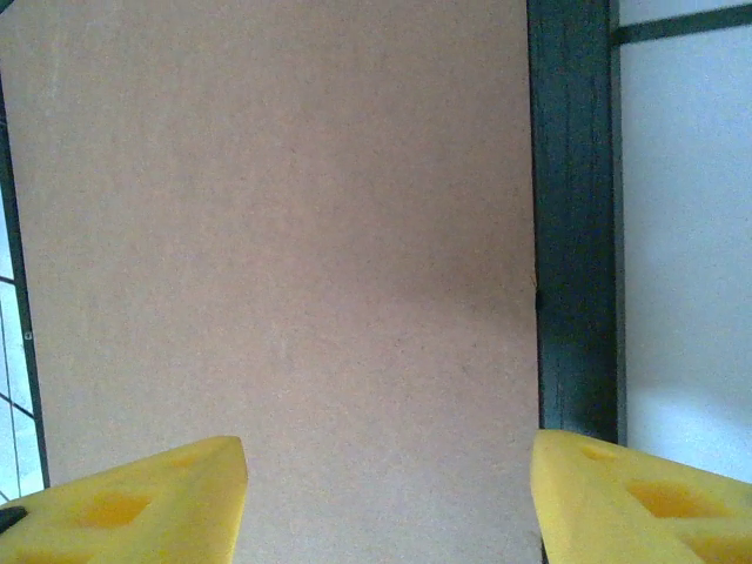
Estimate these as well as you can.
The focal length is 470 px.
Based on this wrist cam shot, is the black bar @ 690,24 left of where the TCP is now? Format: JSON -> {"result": false}
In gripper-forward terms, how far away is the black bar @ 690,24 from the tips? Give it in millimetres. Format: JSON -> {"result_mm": 39}
